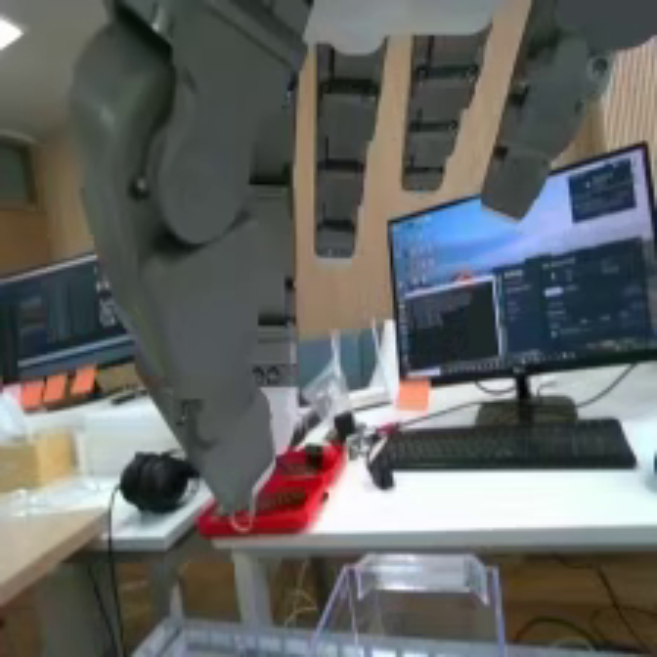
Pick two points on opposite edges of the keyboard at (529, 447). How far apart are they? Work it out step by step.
Real size: about 42.9 cm
Endpoints: (370, 461), (627, 440)
Apparent size = sqrt((627 - 370)^2 + (461 - 440)^2) = 258 px
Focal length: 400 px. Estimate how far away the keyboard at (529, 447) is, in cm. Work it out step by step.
Depth = focal length * real size / apparent size = 400 * 42.9 / 258 = 66.5 cm
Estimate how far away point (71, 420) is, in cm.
115.2
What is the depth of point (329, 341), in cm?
254.3
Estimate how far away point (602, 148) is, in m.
2.042
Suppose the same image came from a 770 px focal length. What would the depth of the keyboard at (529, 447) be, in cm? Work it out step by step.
Depth = focal length * real size / apparent size = 770 * 42.9 / 258 = 128.0 cm
